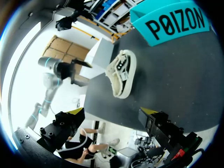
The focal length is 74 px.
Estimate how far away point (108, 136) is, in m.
1.29
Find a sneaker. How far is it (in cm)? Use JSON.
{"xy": [120, 73], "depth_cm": 30.6}
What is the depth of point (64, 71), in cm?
28.8
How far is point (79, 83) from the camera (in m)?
0.36
